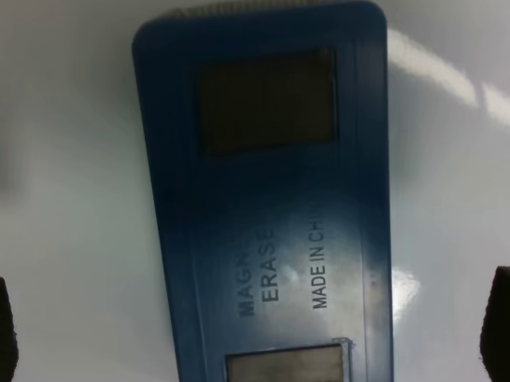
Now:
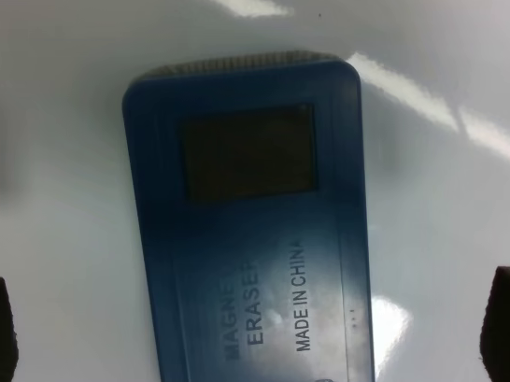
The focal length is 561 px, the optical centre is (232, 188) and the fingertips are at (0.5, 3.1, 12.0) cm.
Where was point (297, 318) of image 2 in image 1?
[314, 275]
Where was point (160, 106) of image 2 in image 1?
[172, 49]
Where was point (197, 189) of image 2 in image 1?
[211, 140]
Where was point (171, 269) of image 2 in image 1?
[184, 225]
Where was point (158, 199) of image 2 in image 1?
[171, 152]
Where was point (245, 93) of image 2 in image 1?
[262, 35]
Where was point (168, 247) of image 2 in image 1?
[181, 204]
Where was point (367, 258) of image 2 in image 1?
[388, 214]
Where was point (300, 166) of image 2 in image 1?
[320, 116]
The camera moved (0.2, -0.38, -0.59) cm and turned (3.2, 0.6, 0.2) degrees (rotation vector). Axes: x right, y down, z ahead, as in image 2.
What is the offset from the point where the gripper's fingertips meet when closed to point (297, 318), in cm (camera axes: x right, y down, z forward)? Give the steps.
In image 1: (314, 275)
Lens distortion: small
Corrected for the turn = (314, 275) rotated by (-3.2, -0.6, -0.2) degrees = (309, 307)
Shift in x = 309 - 297 = 12 px
Pixels from centre = 309 - 232 = 77 px
Depth = (focal length × move right - pixels from centre × move ahead) / shift = (561 × 0.2 - 77 × (-0.59)) / 12 = (112.2 - (-45.43)) / 12 = 157.63 / 12 = 13.1 cm
Right of the camera = (x - centre x) × depth / focal length = (297 - 232) × 13.1 / 561 = 1.5 cm
Down from the camera = (y - centre y) × depth / focal length = (318 - 188) × 13.1 / 561 = 3.0 cm
From the fingertips = (right, down, depth) - fingertips = (1.5, 3.0, 13.1) - (0.5, 3.1, 12.0) = (1.0, -0.1, 1.1) cm
Between the fingers? maybe
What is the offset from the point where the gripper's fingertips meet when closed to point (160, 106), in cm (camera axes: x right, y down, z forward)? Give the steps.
In image 1: (172, 49)
Lens distortion: small
Corrected for the turn = (172, 49) rotated by (-3.2, -0.6, -0.2) degrees = (166, 82)
Shift in y = 82 - 106 = -24 px
Pixels from centre = 82 - 188 = -106 px
Depth = (focal length × move down - pixels from centre × move ahead) / shift = (561 × (-0.38) - (-106) × (-0.59)) / (-24) = (-213.18 - 62.54) / (-24) = -275.72 / (-24) = 11.5 cm
Right of the camera = (x - centre x) × depth / focal length = (160 - 232) × 11.5 / 561 = -1.5 cm
Down from the camera = (y - centre y) × depth / focal length = (106 - 188) × 11.5 / 561 = -1.7 cm
From the fingertips = (right, down, depth) - fingertips = (-1.5, -1.7, 11.5) - (0.5, 3.1, 12.0) = (-2.0, -4.8, -0.5) cm
Between the fingers? no
